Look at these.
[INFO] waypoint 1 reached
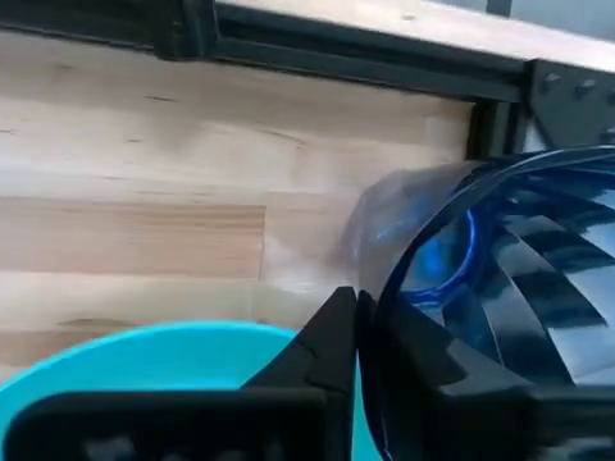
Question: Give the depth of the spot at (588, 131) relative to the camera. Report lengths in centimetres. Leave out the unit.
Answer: 20.5

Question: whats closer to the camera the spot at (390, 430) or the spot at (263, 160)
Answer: spot at (390, 430)

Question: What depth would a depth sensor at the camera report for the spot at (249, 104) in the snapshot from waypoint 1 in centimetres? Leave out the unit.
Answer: 19.4

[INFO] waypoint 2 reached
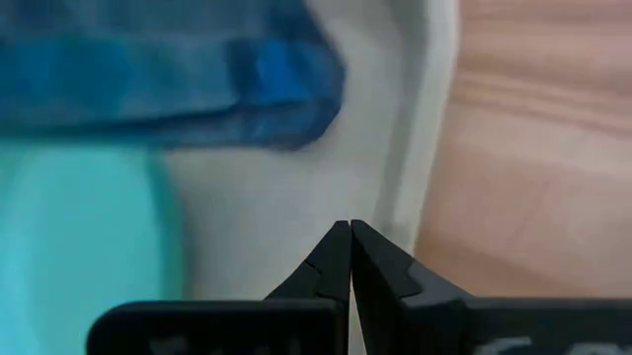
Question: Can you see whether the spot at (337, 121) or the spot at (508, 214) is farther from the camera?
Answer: spot at (337, 121)

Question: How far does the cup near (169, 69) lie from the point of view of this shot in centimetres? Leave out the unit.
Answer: 16.0

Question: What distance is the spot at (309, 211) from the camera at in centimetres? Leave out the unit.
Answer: 14.4

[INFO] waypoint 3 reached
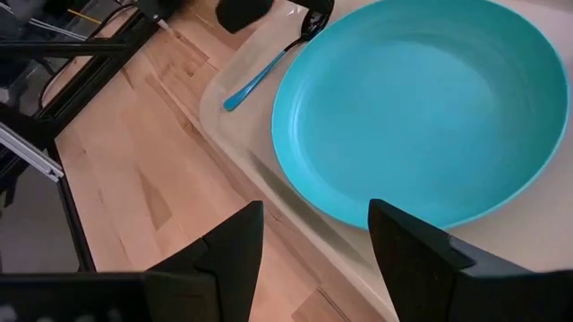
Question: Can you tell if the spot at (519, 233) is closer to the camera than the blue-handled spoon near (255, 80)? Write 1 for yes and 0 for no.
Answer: 1

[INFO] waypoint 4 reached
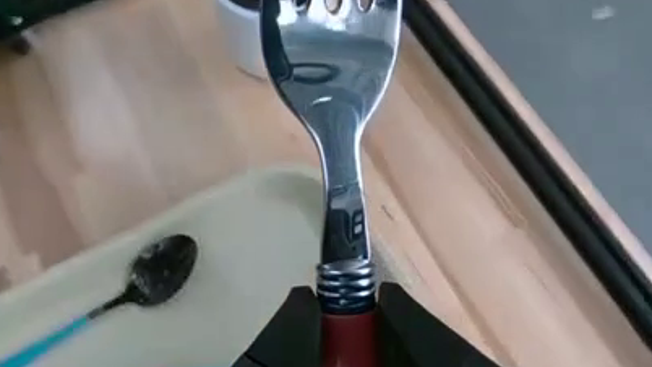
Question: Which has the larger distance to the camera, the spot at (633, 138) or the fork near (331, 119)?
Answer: spot at (633, 138)

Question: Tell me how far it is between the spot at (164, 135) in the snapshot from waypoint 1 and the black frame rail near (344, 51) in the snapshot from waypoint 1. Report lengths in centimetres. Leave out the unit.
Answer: 9.0

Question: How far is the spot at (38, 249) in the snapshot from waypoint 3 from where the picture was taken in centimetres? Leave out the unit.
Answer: 46.7

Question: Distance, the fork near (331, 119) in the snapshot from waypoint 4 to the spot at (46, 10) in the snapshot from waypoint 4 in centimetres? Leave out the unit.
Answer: 50.3

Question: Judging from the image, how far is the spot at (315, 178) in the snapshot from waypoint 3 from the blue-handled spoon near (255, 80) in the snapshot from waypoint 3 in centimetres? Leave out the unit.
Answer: 17.8

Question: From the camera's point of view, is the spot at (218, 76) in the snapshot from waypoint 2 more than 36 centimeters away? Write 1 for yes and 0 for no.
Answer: 0

